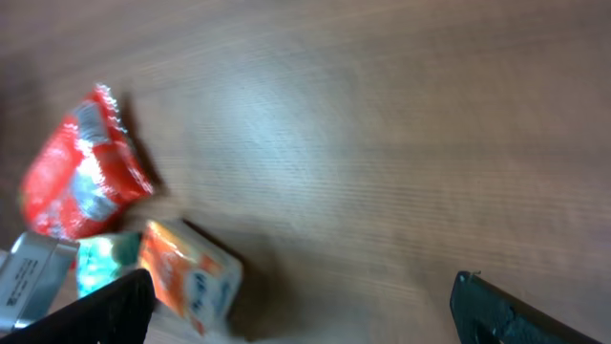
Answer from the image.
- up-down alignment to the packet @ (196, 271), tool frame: down by 73 millimeters
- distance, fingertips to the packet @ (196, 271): 132 millimeters
